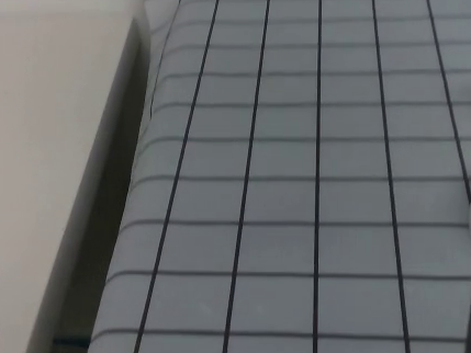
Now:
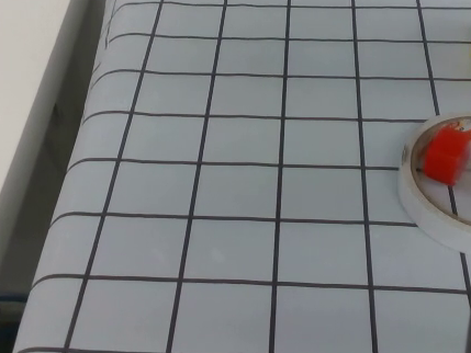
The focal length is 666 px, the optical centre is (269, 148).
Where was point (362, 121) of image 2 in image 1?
[393, 180]
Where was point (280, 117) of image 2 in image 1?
[315, 179]
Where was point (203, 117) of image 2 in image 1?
[243, 181]
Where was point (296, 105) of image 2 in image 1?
[330, 167]
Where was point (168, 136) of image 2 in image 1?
[211, 198]
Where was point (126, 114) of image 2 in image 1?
[172, 179]
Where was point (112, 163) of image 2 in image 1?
[160, 225]
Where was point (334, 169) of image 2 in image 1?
[367, 226]
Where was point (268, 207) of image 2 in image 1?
[307, 264]
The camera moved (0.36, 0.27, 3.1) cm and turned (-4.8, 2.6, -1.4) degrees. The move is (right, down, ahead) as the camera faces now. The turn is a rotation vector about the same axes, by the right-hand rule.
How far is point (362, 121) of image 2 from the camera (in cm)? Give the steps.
In image 1: (393, 180)
Lens distortion: small
Without the rotation = (393, 180) rotated by (4.8, -2.6, 1.4) degrees = (362, 127)
Disparity in y = 127 - 121 = 6 px, too small to triangulate
Depth by eye: about 43.7 cm
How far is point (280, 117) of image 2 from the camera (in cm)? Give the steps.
In image 1: (315, 179)
Lens distortion: small
Without the rotation = (315, 179) rotated by (4.8, -2.6, 1.4) degrees = (285, 124)
Disparity in y = 124 - 117 = 7 px, too small to triangulate
Depth by eye: about 44.2 cm
